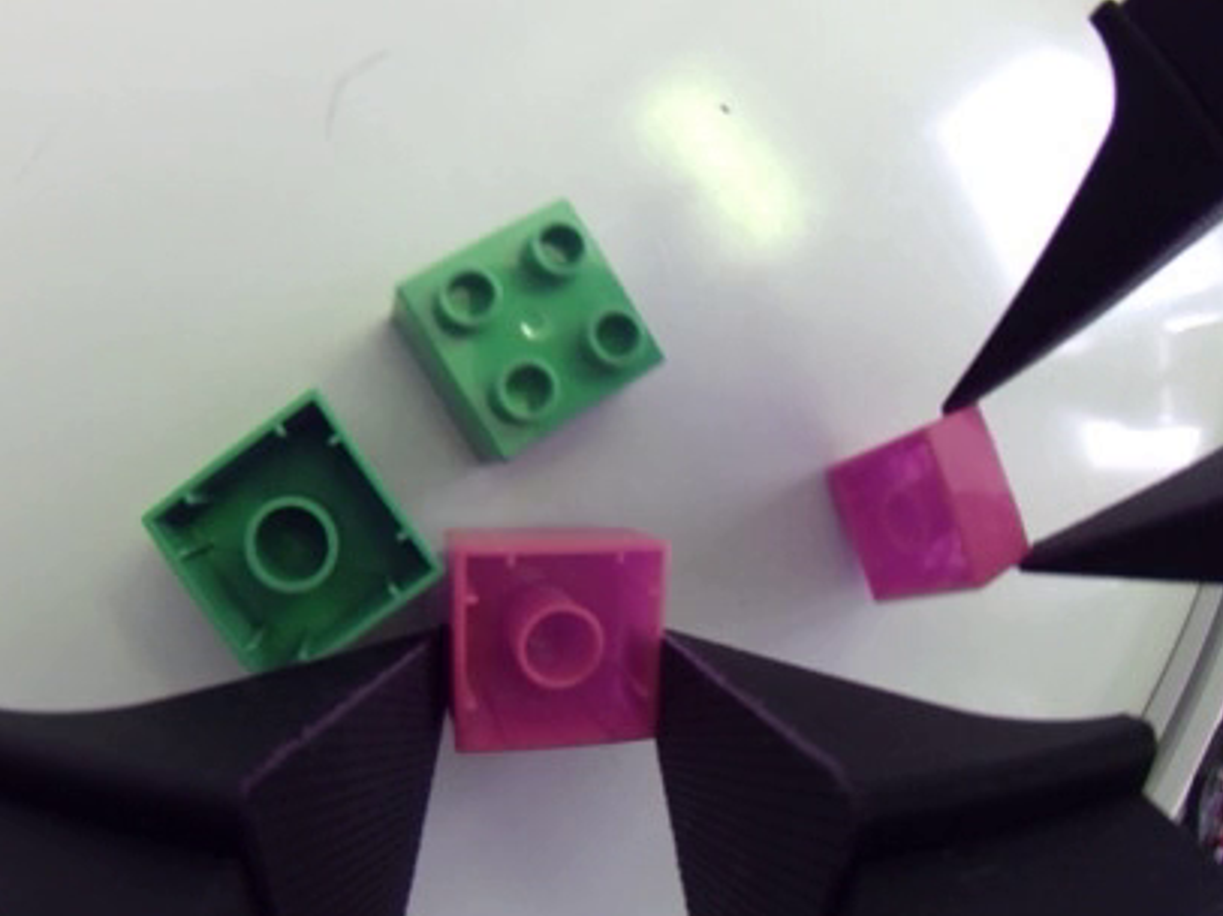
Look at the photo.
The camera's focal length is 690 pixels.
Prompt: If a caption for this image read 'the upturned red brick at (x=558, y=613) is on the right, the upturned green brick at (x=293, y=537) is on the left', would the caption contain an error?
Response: no

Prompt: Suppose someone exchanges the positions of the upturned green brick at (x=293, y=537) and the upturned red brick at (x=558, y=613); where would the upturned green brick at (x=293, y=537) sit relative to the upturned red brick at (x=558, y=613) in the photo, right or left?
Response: right

